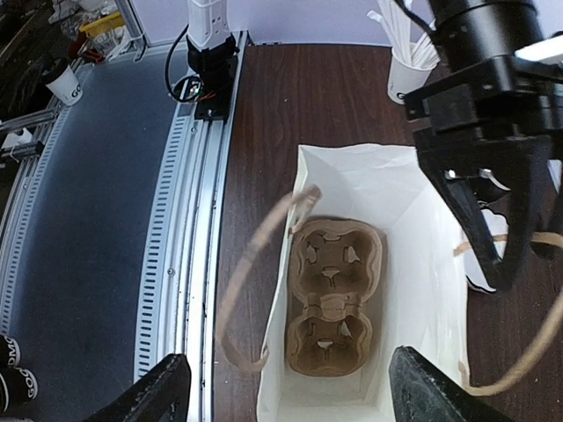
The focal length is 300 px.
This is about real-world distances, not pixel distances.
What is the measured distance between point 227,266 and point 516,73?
425 mm

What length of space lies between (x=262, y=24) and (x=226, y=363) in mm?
752

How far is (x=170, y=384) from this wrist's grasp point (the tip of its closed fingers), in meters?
0.040

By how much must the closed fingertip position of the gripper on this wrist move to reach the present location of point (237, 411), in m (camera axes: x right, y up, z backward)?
(-0.071, -0.233, -0.262)

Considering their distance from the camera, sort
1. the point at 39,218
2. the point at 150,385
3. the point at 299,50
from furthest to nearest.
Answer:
the point at 299,50 > the point at 39,218 > the point at 150,385

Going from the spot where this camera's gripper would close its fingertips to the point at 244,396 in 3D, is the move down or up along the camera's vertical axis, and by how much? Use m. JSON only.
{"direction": "down", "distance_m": 0.210}

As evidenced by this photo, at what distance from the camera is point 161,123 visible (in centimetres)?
56.2

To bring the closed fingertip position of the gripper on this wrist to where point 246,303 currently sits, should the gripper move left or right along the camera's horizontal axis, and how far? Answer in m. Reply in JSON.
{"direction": "left", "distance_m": 0.059}

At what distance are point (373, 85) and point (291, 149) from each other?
0.245 meters

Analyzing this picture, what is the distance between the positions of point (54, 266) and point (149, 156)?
0.948 ft

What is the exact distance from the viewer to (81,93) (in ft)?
2.053

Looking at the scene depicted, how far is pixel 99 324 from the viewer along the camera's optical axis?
15.85 inches

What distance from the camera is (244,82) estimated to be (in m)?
0.599

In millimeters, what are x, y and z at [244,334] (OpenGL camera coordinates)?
(-60, -180, -400)

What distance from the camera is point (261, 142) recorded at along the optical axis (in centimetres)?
53.0

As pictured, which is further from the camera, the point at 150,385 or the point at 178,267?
the point at 178,267

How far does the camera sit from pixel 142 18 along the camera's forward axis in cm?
60.6

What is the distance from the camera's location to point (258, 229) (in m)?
0.465

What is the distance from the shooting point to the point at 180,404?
3.16 inches

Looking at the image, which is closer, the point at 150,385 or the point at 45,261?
the point at 150,385

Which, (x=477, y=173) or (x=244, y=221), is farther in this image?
(x=244, y=221)

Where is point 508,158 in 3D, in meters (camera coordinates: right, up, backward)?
(0.083, 0.019, -0.089)

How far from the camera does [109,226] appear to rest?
1.554 ft

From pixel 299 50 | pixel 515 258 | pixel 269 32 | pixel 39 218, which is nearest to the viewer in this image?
pixel 515 258

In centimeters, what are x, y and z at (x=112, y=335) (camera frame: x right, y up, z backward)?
(-28.0, -20.4, -39.6)

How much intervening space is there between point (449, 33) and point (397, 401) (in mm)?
154

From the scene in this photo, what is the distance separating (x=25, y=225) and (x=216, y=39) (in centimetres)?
56.0
